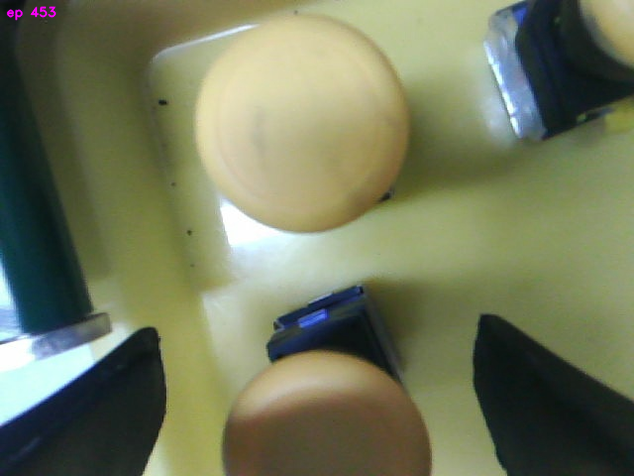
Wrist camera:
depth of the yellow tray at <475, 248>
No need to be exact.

156 millimetres

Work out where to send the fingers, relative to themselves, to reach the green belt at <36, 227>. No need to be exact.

left by 62 millimetres, then up by 34 millimetres, then back by 0 millimetres

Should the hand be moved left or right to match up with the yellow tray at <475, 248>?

right

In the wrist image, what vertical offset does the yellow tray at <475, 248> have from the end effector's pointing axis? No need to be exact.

up by 10 millimetres

